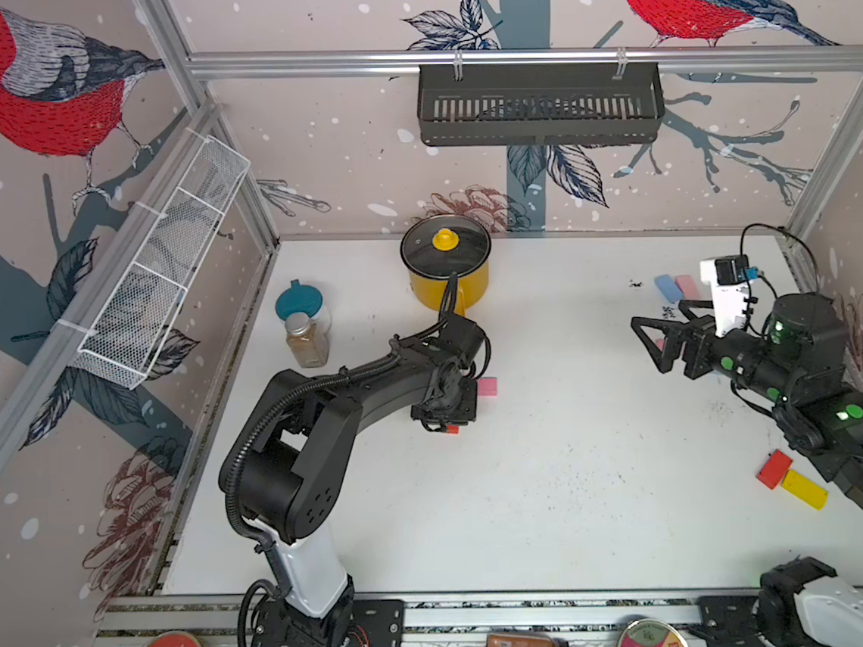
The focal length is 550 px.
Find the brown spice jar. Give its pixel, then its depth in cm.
(306, 338), 96.2 cm
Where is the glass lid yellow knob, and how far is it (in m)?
(439, 246), 1.035 m
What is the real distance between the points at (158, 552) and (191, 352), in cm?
32.4
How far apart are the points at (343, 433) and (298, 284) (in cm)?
63.7
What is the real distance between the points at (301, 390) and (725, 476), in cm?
70.0
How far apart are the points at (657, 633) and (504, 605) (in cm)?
20.9
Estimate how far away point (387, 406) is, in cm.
59.8
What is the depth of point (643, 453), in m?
0.93
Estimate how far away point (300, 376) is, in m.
0.53
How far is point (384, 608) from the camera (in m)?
0.76
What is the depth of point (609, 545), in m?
0.83
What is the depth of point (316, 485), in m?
0.48
